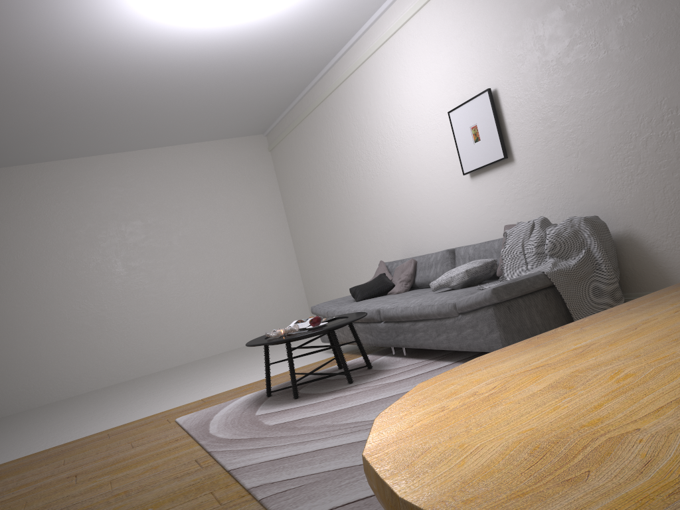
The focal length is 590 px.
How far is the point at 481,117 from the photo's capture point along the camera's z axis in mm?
4802

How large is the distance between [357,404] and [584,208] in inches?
83.4

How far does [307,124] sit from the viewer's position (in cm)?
804

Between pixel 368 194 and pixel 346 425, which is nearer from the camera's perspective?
pixel 346 425

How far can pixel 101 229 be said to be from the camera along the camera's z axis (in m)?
8.33

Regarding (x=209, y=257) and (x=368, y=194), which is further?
(x=209, y=257)

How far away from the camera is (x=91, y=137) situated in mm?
7562

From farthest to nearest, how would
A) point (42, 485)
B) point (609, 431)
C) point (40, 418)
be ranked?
point (40, 418)
point (42, 485)
point (609, 431)

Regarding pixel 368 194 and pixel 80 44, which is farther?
pixel 368 194

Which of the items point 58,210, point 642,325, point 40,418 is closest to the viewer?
point 642,325

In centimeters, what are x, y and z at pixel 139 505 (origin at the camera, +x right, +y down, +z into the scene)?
(-102, 113, 268)

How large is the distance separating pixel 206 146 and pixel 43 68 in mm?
3846

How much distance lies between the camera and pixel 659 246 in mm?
3702

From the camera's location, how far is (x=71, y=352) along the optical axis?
8.00 metres

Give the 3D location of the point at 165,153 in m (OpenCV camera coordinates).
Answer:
(-2.97, -1.53, 8.83)

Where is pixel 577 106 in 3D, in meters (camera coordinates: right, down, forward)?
(1.46, -1.02, 4.02)

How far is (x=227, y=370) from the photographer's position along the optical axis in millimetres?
6704

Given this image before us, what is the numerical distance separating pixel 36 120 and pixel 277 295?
13.8ft

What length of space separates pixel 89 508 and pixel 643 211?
11.7ft

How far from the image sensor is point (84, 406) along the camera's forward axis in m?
6.61

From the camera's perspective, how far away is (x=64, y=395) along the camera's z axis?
7.90 metres

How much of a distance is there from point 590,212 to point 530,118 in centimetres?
86

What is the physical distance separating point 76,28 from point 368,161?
3207 millimetres
